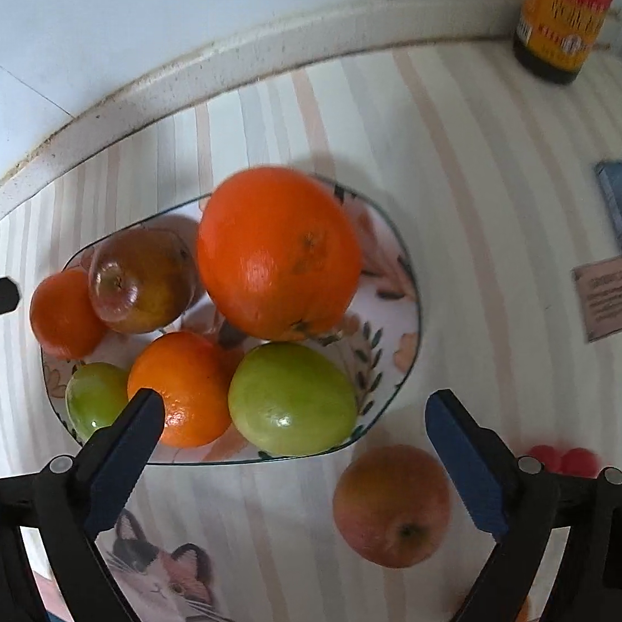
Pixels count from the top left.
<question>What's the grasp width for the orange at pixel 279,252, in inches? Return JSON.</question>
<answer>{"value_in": 2.8}</answer>
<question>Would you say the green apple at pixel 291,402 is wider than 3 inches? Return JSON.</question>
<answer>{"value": false}</answer>
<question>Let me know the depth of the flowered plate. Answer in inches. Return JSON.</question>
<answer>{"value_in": 7.0}</answer>
